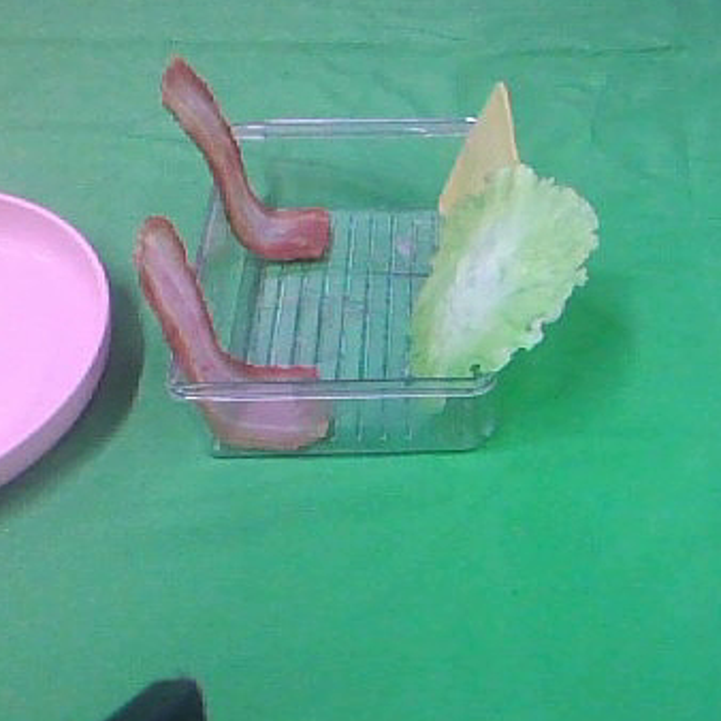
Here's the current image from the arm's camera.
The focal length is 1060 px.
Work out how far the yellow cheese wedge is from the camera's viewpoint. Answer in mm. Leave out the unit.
498
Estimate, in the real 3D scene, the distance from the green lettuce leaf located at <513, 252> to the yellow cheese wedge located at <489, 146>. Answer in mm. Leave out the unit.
78
